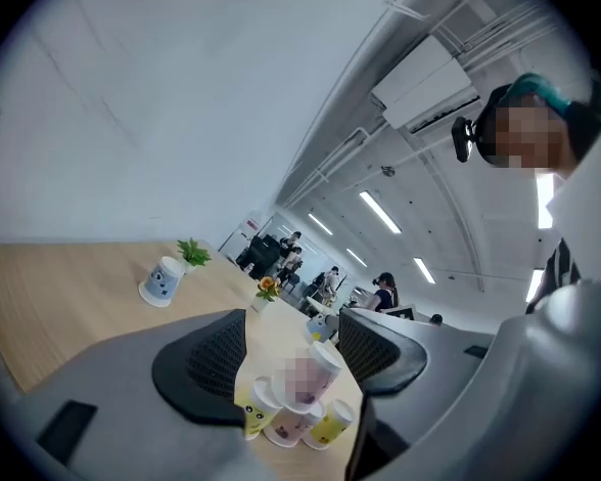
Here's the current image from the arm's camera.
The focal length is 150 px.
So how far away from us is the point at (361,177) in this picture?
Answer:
137.2 in.
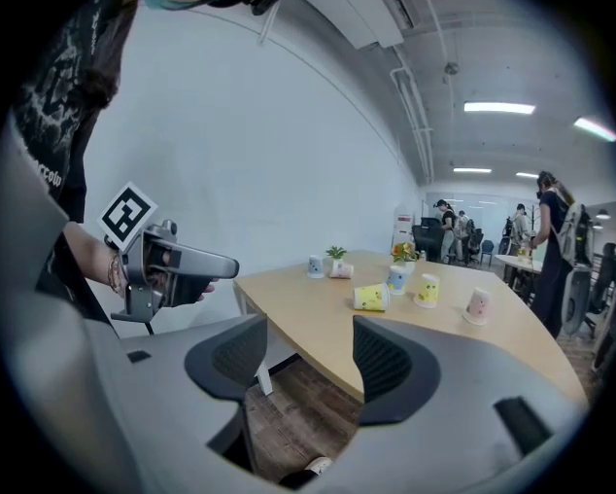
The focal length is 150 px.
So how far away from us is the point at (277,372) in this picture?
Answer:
32.2 in.
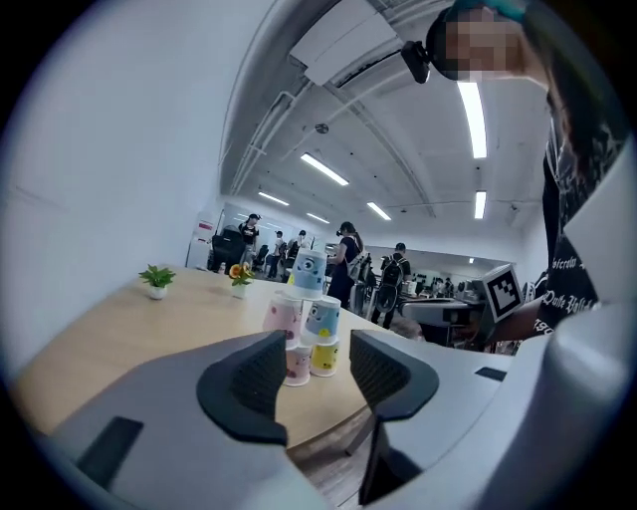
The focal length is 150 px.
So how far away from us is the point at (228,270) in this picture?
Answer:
79.0 in.
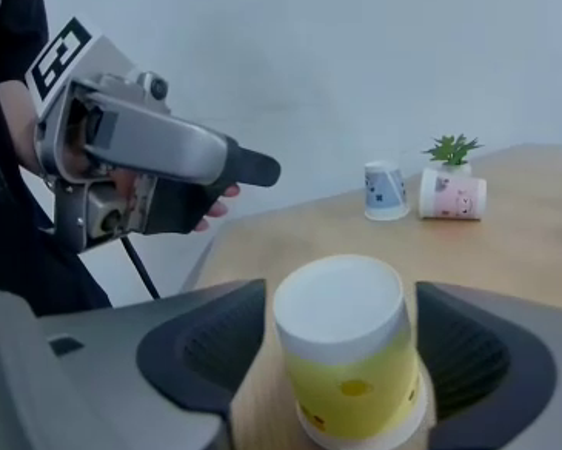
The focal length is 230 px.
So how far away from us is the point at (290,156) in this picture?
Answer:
20.3 in.
